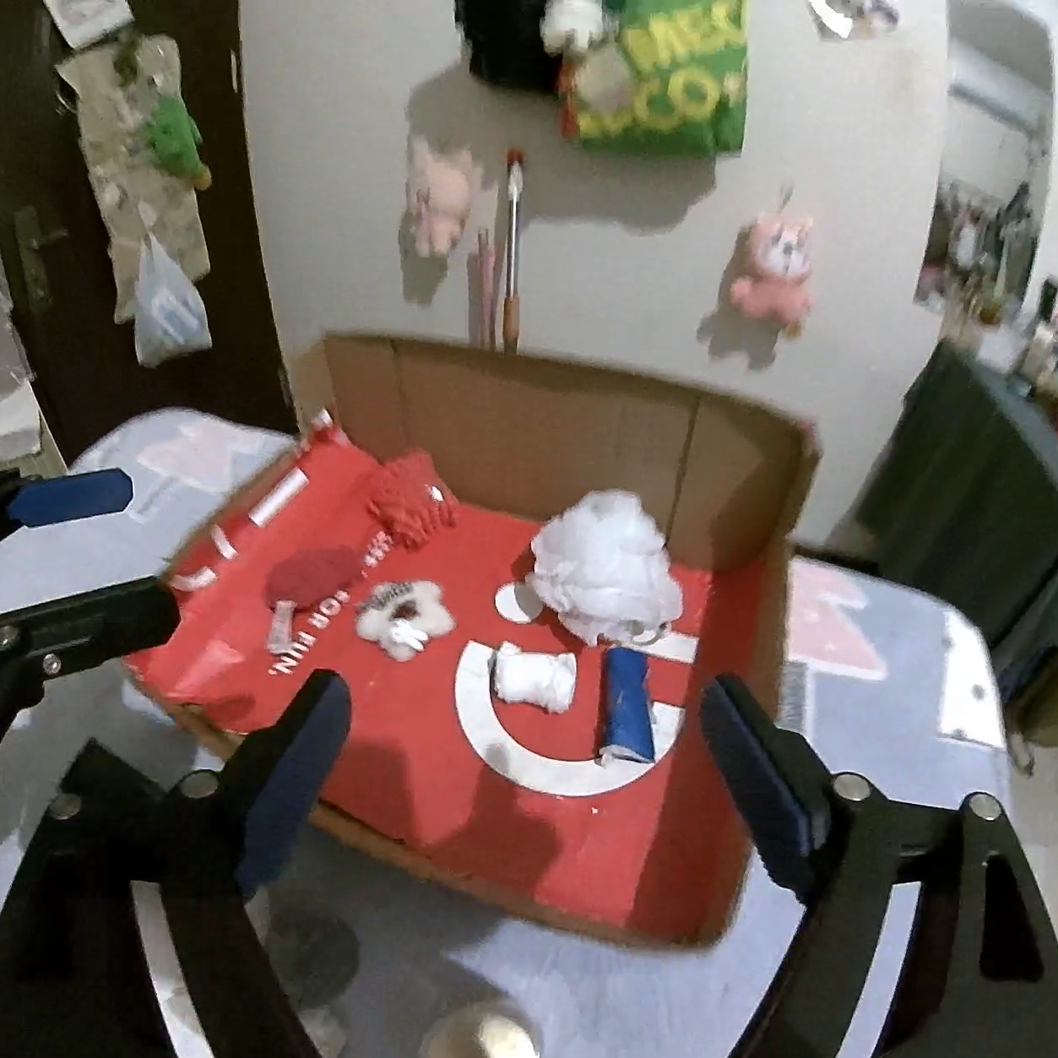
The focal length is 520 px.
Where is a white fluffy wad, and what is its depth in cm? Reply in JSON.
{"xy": [603, 566], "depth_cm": 29.1}
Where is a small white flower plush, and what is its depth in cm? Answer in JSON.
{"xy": [404, 617], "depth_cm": 31.8}
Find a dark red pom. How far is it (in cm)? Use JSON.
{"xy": [311, 575], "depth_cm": 32.0}
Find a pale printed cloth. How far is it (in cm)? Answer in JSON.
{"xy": [907, 676], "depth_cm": 28.5}
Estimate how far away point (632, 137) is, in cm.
69.7
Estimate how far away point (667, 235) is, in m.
0.938
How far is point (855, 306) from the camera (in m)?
0.867
